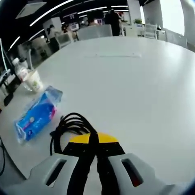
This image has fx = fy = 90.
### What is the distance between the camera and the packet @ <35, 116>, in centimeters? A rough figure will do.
~19 centimeters

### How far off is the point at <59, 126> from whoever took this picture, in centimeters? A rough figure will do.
~17 centimeters

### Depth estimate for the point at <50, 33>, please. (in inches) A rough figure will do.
~90 inches

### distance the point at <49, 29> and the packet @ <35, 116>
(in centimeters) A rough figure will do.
~386 centimeters

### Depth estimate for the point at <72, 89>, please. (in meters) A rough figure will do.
~0.27 meters

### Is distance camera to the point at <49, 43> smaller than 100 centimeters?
No

